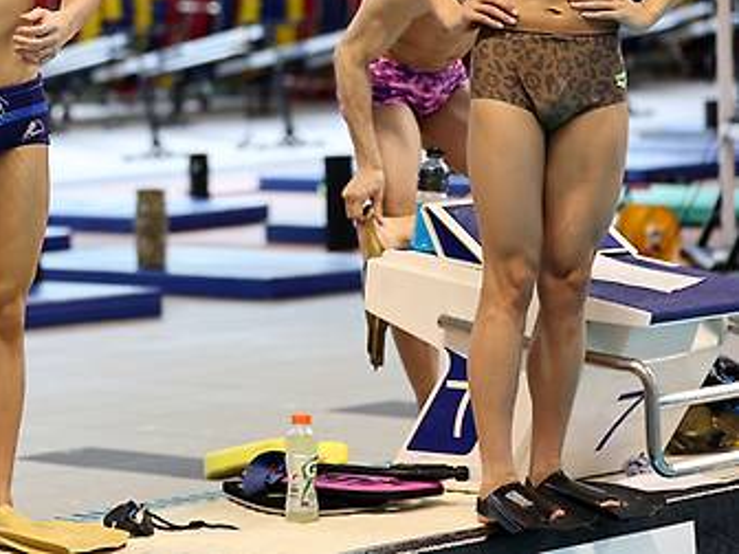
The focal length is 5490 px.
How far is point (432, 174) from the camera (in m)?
16.766
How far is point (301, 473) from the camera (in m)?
12.805
